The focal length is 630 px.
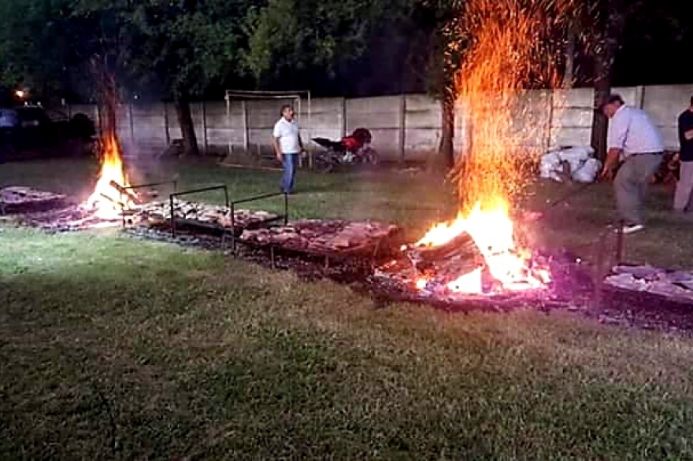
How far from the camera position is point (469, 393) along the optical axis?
3619 mm

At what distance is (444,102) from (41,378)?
11.8 m

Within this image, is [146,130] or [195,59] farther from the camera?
[146,130]

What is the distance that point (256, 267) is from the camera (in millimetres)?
6332

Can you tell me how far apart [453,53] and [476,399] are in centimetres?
1071

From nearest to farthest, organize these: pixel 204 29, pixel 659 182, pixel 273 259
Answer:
pixel 273 259 → pixel 659 182 → pixel 204 29

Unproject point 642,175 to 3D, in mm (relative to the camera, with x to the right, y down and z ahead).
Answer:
(3457, -640, 7352)

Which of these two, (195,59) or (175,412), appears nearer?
(175,412)

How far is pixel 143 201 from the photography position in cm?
995

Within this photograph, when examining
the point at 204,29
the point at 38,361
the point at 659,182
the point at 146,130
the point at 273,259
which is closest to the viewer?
the point at 38,361

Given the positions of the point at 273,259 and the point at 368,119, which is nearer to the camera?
the point at 273,259

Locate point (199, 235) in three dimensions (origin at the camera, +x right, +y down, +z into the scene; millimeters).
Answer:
(-1824, 64, 7809)

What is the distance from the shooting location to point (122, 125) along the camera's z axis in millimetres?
23172

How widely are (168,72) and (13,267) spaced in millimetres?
13163

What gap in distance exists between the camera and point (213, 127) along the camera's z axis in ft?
67.2

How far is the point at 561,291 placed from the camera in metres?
5.25

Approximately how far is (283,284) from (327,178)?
26.5 feet

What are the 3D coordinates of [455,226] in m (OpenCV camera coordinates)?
(1.12, -0.04, 6.46)

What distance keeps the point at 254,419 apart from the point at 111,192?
7.81 m

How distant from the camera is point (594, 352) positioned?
13.6 ft

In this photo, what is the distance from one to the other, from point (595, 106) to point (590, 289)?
28.5 ft

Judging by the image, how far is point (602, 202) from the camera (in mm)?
9828

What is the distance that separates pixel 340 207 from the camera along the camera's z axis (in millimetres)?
9766
